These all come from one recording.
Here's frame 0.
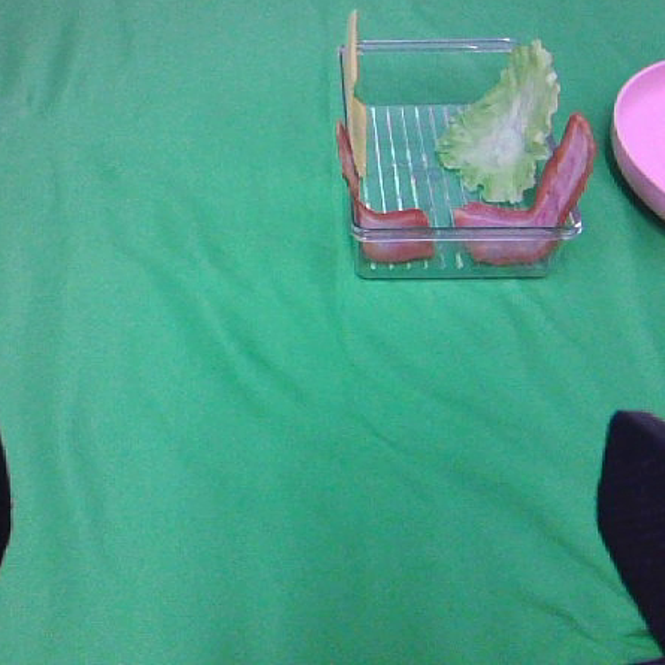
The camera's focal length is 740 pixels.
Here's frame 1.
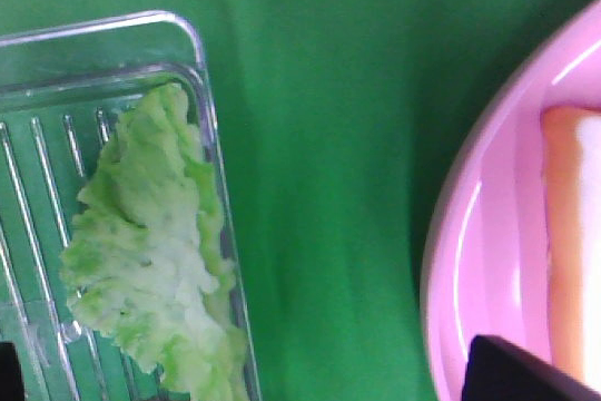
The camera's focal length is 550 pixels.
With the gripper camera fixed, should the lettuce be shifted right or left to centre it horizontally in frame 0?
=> left
